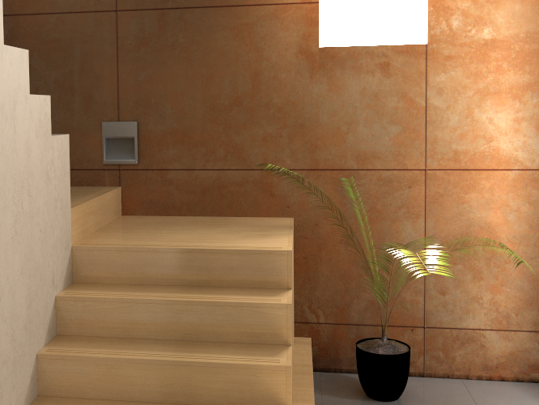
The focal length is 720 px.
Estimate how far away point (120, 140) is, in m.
4.41
